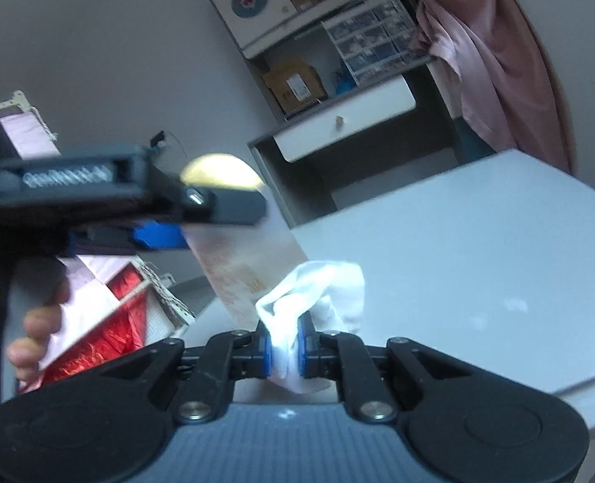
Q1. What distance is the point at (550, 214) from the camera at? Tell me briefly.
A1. 244 millimeters or so.

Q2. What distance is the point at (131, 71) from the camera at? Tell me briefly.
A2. 2377 millimeters or so.

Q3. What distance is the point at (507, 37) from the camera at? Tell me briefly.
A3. 864 millimeters or so.

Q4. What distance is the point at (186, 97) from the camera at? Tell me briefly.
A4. 2412 millimeters or so.

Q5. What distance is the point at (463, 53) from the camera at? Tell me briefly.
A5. 1019 millimeters or so.

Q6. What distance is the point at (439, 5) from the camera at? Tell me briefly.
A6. 1057 millimeters or so.

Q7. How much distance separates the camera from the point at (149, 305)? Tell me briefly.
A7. The depth is 859 millimeters.

